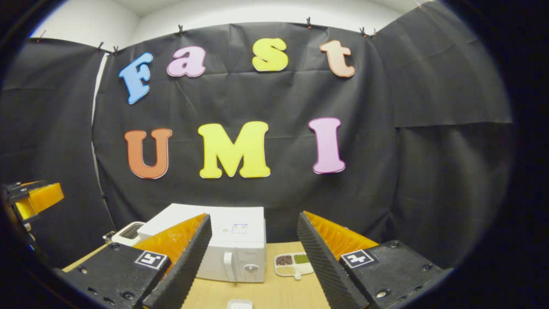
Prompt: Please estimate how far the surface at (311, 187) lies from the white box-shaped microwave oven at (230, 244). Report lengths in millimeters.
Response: ~547 millimeters

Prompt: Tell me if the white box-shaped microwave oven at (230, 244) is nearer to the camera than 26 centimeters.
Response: No

